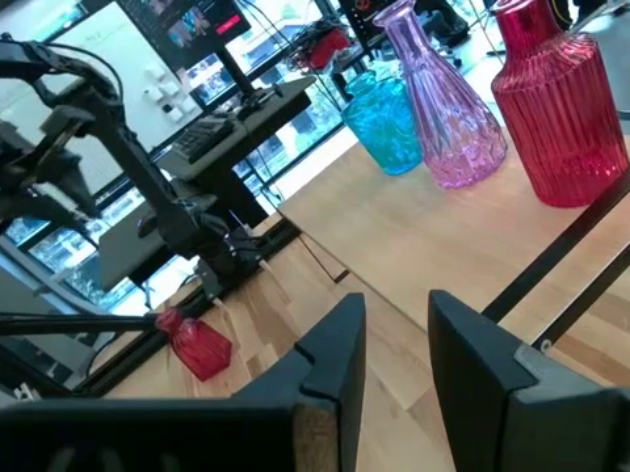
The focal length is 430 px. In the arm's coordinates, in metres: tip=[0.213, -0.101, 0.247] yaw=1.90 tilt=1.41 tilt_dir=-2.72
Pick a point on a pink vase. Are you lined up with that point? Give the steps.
Pink vase: pixel (550, 87)
Spot straight below the gripper: below the image
Error right in the image ≈ 0.092 m
Error up in the image ≈ 0.151 m
Image right, in the arm's axes = (cos(yaw), sin(yaw)) = (cos(1.90), sin(1.90)) = (-0.323, 0.946)
Image up, in the arm's axes = (-sin(yaw), cos(yaw)) = (-0.946, -0.323)
Move = error right × image right + error up × image up = 0.092 × (-0.323, 0.946) + 0.151 × (-0.946, -0.323) = (-0.173, 0.038) m
Goal = tip + move = (0.213, -0.101) + (-0.173, 0.038) = (0.040, -0.063) m
Distance to move = √((-0.173)² + 0.038²) = 0.177 m
Lined up (within 0.02 m)? 0.177 ≥ 0.02, so no
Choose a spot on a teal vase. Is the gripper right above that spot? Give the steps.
Teal vase: pixel (378, 118)
Spot straight below the gripper: below the image
Error right in the image ≈ -0.012 m
Error up in the image ≈ 0.319 m
Image right, in the arm's axes = (cos(yaw), sin(yaw)) = (cos(1.90), sin(1.90)) = (-0.323, 0.946)
Image up, in the arm's axes = (-sin(yaw), cos(yaw)) = (-0.946, -0.323)
Move = error right × image right + error up × image up = -0.012 × (-0.323, 0.946) + 0.319 × (-0.946, -0.323) = (-0.298, -0.114) m
Goal = tip + move = (0.213, -0.101) + (-0.298, -0.114) = (-0.085, -0.215) m
Distance to move = √((-0.298)² + (-0.114)²) = 0.319 m
Lined up (within 0.02 m)? 0.319 ≥ 0.02, so no
